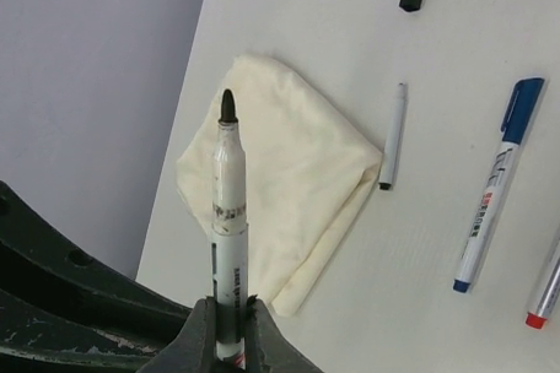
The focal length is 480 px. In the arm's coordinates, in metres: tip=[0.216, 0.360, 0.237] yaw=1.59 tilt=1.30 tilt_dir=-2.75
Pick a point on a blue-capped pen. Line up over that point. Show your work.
Blue-capped pen: pixel (526, 92)
Spot straight below the gripper: (530, 328)
Error right in the image ≈ 0.019 m
Error up in the image ≈ 0.142 m
Image right, in the arm's axes = (cos(yaw), sin(yaw)) = (cos(1.59), sin(1.59)) = (-0.019, 1.000)
Image up, in the arm's axes = (-sin(yaw), cos(yaw)) = (-1.000, -0.019)
Move = error right · image right + error up · image up = 0.019 · (-0.019, 1.000) + 0.142 · (-1.000, -0.019) = (-0.142, 0.016) m
New position = tip + move = (0.216, 0.360) + (-0.142, 0.016) = (0.074, 0.376) m
Distance to move = √((-0.142)² + 0.016²) = 0.143 m
Lined up to begin with (within 0.02 m)? 0.143 ≥ 0.02, so no
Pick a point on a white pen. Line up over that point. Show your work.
White pen: pixel (394, 131)
Spot straight below the gripper: (530, 328)
Error right in the image ≈ -0.075 m
Error up in the image ≈ 0.153 m
Image right, in the arm's axes = (cos(yaw), sin(yaw)) = (cos(1.59), sin(1.59)) = (-0.019, 1.000)
Image up, in the arm's axes = (-sin(yaw), cos(yaw)) = (-1.000, -0.019)
Move = error right · image right + error up · image up = -0.075 · (-0.019, 1.000) + 0.153 · (-1.000, -0.019) = (-0.152, -0.078) m
New position = tip + move = (0.216, 0.360) + (-0.152, -0.078) = (0.064, 0.282) m
Distance to move = √((-0.152)² + (-0.078)²) = 0.171 m
Lined up to begin with (within 0.02 m)? 0.171 ≥ 0.02, so no
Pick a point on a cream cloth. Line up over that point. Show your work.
Cream cloth: pixel (313, 168)
Spot straight below the gripper: (530, 328)
Error right in the image ≈ -0.151 m
Error up in the image ≈ 0.146 m
Image right, in the arm's axes = (cos(yaw), sin(yaw)) = (cos(1.59), sin(1.59)) = (-0.019, 1.000)
Image up, in the arm's axes = (-sin(yaw), cos(yaw)) = (-1.000, -0.019)
Move = error right · image right + error up · image up = -0.151 · (-0.019, 1.000) + 0.146 · (-1.000, -0.019) = (-0.143, -0.154) m
New position = tip + move = (0.216, 0.360) + (-0.143, -0.154) = (0.073, 0.206) m
Distance to move = √((-0.143)² + (-0.154)²) = 0.210 m
Lined up to begin with (within 0.02 m)? 0.210 ≥ 0.02, so no
